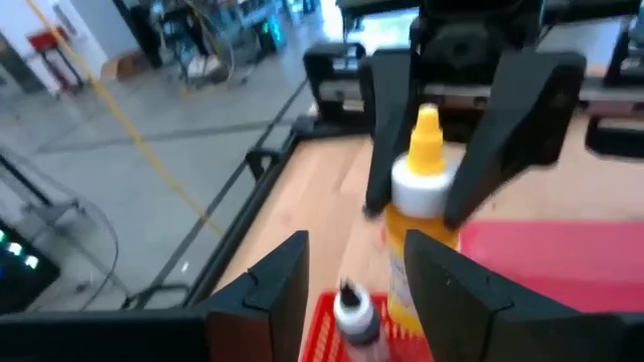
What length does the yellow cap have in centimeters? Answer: 2.5 cm
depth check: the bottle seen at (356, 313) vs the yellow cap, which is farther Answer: the bottle
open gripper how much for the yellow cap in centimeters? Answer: 1.1 cm
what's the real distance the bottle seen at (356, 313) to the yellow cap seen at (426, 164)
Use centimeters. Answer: 14.7 cm
